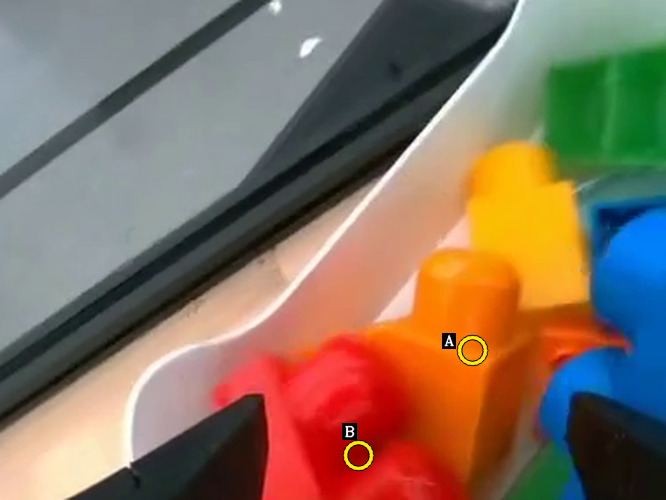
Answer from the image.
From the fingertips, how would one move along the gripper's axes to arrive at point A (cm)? Right: 1.5 centimeters; up: 0.3 centimeters; forward: 2.2 centimeters.
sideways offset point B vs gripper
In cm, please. Left: 1.1 centimeters.
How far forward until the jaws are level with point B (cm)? 1.5 centimeters.
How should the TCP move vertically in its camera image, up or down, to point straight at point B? Down.
